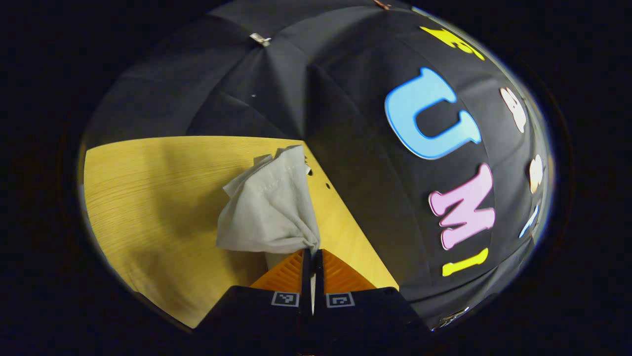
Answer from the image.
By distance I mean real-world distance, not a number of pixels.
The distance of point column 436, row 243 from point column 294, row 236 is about 67.9cm.
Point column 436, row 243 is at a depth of 47.6cm.
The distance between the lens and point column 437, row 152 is 38.8cm.
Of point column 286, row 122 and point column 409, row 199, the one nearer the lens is point column 409, row 199.
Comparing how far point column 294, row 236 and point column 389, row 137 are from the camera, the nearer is point column 294, row 236.
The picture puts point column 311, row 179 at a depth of 55.9cm.
